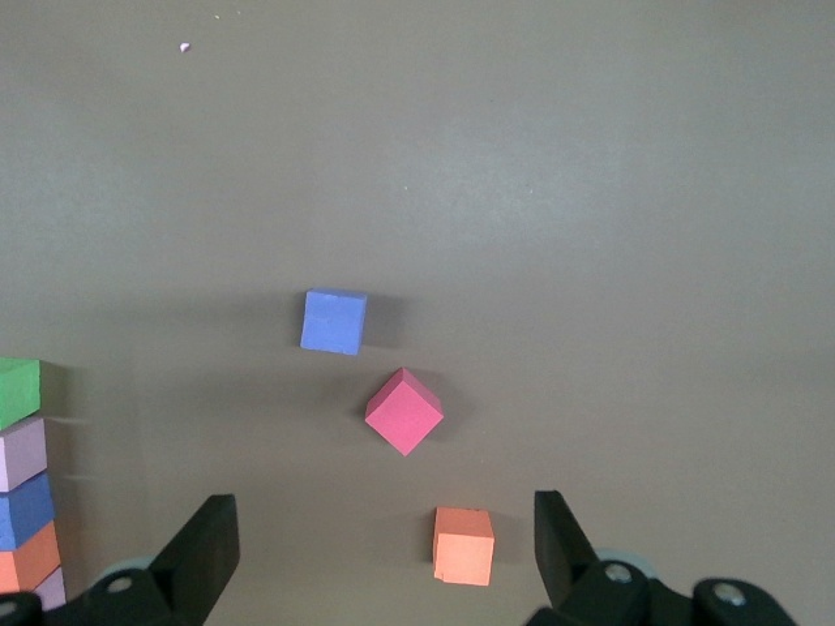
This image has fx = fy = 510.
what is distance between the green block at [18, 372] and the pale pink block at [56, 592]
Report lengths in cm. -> Around 27.7 centimeters
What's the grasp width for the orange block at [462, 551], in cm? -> Around 6.5 centimeters
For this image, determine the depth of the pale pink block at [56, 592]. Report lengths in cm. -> Around 60.0 centimeters
